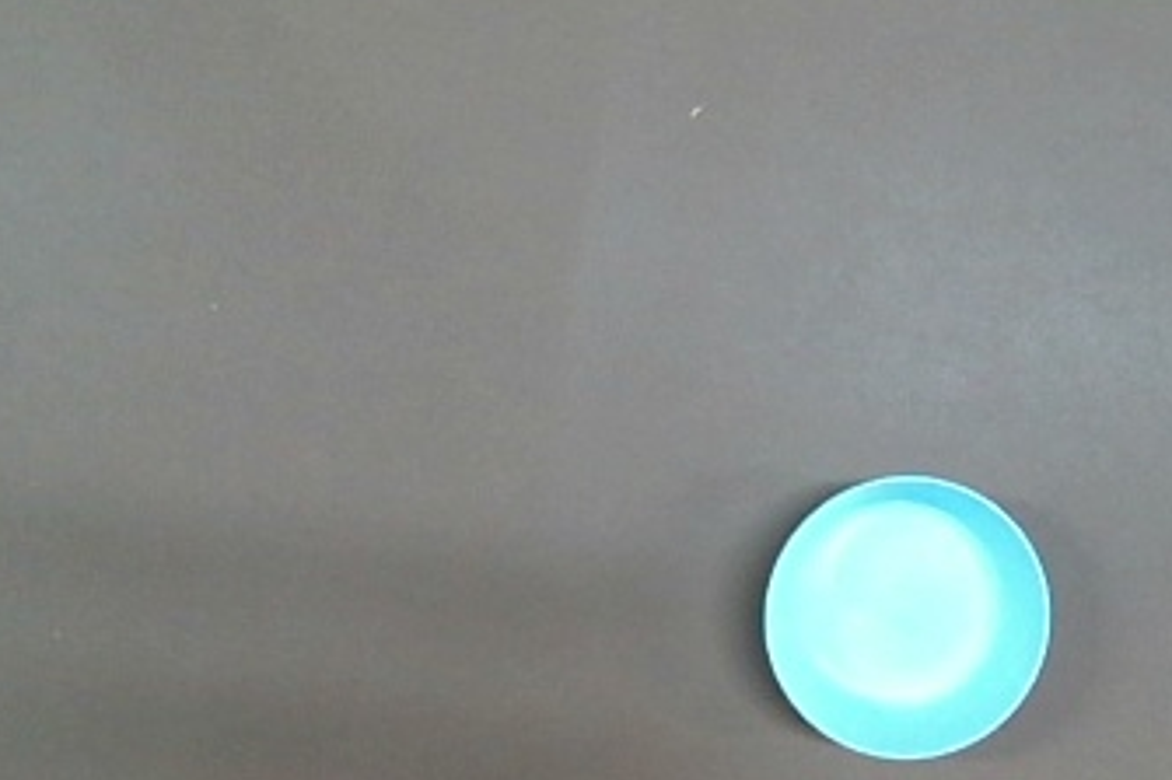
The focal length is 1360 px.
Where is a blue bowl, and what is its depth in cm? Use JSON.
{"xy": [907, 613], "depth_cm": 60.6}
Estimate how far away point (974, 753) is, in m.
0.623
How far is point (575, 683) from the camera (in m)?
0.620
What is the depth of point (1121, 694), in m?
0.619
